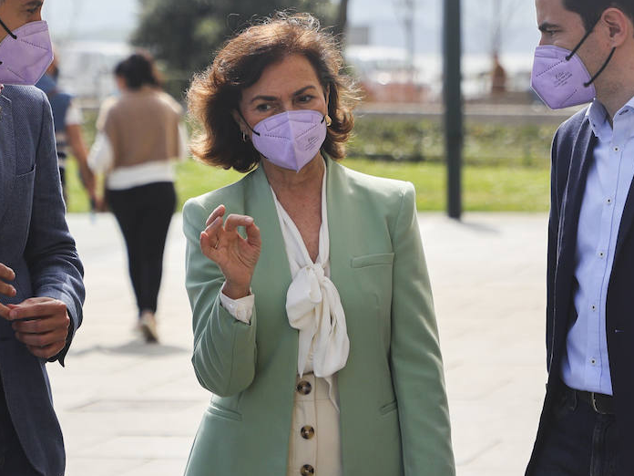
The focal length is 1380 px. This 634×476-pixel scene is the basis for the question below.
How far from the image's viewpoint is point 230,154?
336cm

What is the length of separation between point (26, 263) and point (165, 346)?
6.18 m

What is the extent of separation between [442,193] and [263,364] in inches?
658

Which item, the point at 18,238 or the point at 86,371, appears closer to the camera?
the point at 18,238

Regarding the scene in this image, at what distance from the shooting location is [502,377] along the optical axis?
8.30m

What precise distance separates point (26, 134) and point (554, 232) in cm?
129

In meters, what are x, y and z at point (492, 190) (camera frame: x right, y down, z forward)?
(2.57, -0.70, 20.21)

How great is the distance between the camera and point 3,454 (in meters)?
3.12

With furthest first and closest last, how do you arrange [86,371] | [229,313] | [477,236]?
[477,236], [86,371], [229,313]

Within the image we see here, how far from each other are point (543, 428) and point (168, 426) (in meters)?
4.33

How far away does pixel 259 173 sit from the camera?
10.8 feet

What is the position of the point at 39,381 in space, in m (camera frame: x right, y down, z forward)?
(-0.65, 0.33, 3.21)

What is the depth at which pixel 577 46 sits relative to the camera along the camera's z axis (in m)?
3.18

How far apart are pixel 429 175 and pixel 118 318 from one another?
40.0ft

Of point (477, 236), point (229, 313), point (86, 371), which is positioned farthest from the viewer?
point (477, 236)

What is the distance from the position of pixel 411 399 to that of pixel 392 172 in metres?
19.5

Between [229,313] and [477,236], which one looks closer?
[229,313]

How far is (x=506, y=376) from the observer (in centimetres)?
835

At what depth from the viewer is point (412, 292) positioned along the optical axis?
10.4ft

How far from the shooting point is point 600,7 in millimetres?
3147

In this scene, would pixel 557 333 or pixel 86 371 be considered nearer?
pixel 557 333

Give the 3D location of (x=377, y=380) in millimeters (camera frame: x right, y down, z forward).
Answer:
(137, 322, 3119)

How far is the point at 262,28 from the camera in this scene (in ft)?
10.7
